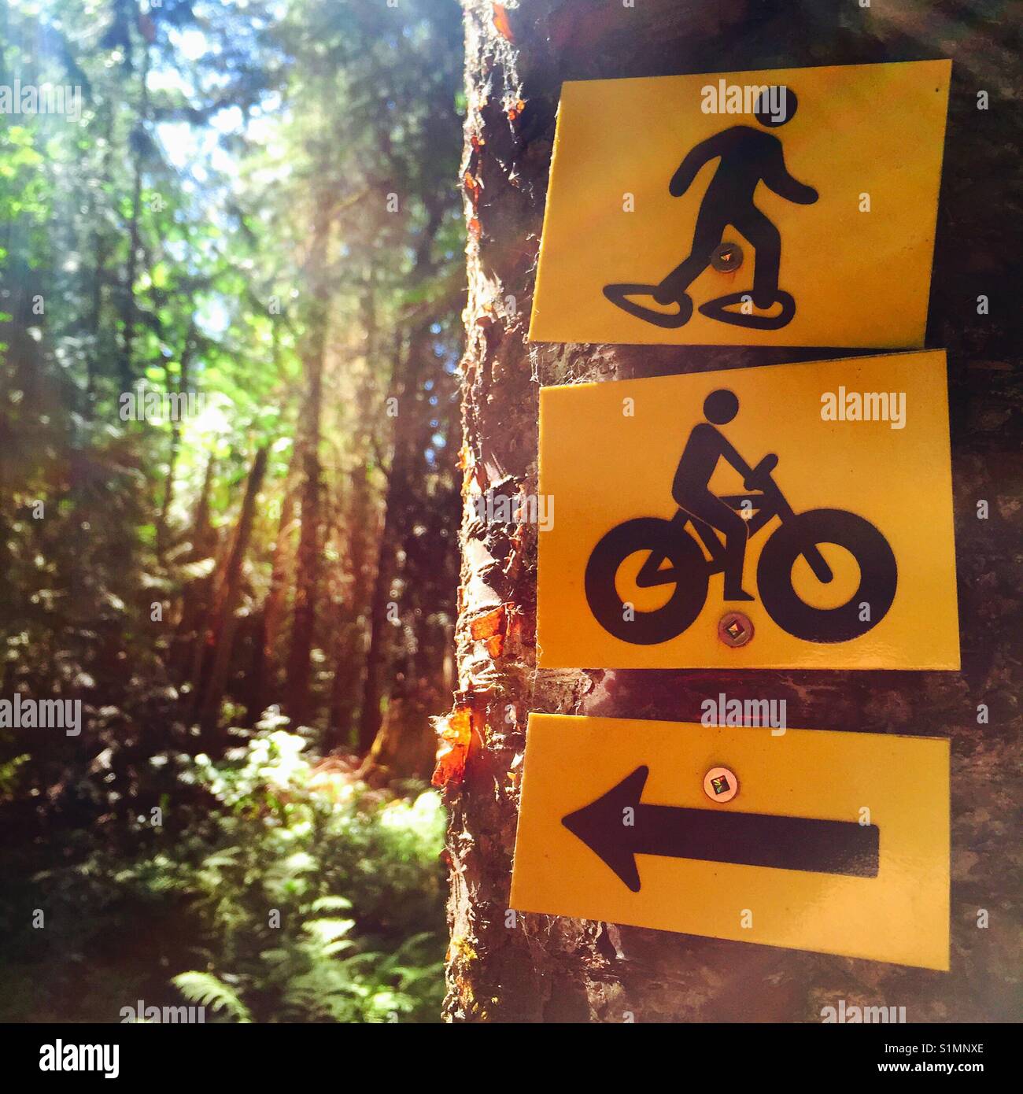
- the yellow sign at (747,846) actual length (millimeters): 125
